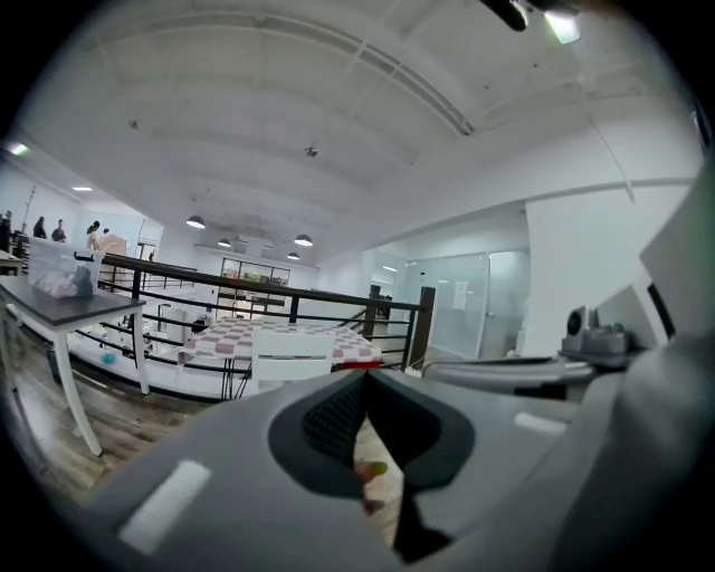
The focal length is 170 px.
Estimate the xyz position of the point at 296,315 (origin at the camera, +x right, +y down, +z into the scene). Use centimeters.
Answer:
(-54.7, 24.8, 134.6)

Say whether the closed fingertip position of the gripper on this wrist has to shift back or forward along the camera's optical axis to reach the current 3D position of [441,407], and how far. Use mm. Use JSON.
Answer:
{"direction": "back", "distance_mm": 55}

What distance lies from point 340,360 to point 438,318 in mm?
3796

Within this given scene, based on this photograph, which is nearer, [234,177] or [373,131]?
[373,131]

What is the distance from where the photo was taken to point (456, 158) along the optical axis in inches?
72.38

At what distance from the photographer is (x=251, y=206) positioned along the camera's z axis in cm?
434.9

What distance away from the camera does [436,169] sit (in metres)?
2.167

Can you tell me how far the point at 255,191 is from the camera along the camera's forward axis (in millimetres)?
3704

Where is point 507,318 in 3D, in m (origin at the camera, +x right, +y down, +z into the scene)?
(2.802, 0.633, 2.620)

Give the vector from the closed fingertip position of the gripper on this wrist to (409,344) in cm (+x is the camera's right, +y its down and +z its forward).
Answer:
(58.5, 68.1, 189.4)

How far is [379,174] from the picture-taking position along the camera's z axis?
3.257m

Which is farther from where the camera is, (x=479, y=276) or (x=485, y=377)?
(x=479, y=276)

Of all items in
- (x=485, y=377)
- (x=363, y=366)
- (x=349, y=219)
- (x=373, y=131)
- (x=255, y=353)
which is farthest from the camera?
(x=349, y=219)

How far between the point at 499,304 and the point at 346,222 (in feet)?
14.398

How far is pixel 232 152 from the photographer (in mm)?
2379

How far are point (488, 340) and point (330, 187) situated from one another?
494.8 centimetres

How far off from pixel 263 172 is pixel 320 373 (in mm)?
4341

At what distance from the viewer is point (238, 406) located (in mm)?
48

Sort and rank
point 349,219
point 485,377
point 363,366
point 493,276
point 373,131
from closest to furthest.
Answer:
point 485,377
point 363,366
point 373,131
point 493,276
point 349,219

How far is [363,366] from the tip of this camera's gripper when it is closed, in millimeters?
1329

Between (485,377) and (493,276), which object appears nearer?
(485,377)

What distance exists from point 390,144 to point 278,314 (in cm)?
310.8

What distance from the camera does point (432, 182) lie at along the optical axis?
2228 millimetres

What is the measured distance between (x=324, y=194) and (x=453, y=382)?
4745 mm

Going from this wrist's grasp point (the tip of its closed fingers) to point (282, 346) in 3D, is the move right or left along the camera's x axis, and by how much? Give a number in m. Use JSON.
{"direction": "left", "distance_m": 0.347}

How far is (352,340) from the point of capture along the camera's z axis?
3.635 ft

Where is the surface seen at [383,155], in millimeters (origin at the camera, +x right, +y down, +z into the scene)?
(385, -2319, 2544)
